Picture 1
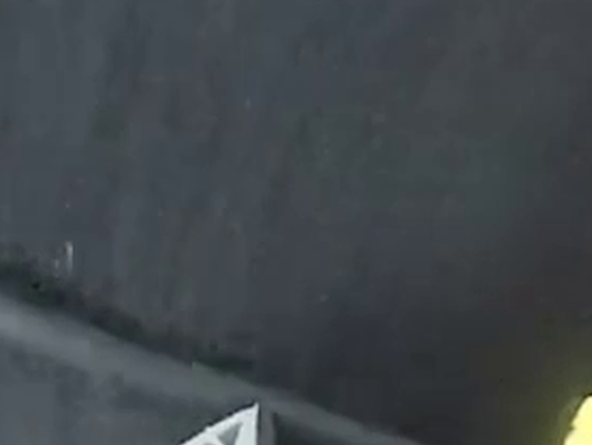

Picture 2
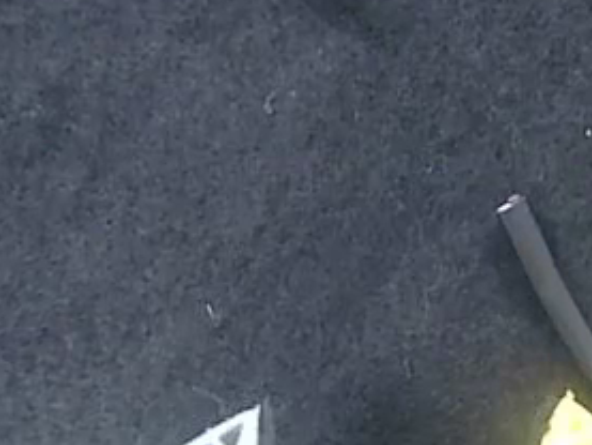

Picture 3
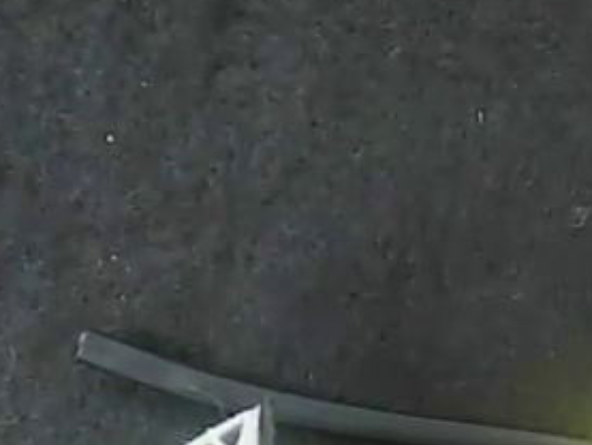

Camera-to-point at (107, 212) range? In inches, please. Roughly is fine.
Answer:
6 inches
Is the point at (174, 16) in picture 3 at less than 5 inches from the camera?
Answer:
no
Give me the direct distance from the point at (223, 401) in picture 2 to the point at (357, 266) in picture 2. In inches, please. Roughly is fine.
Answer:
1 inch
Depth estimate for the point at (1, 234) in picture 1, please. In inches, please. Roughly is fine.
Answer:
5 inches
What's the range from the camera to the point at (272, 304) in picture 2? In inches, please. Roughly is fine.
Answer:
6 inches
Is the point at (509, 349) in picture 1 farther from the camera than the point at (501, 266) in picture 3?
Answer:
no
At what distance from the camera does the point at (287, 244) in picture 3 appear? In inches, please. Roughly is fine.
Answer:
6 inches
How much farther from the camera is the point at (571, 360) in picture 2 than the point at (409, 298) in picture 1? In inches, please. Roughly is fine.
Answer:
1 inch
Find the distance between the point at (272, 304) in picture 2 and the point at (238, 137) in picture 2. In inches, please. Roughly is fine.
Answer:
1 inch
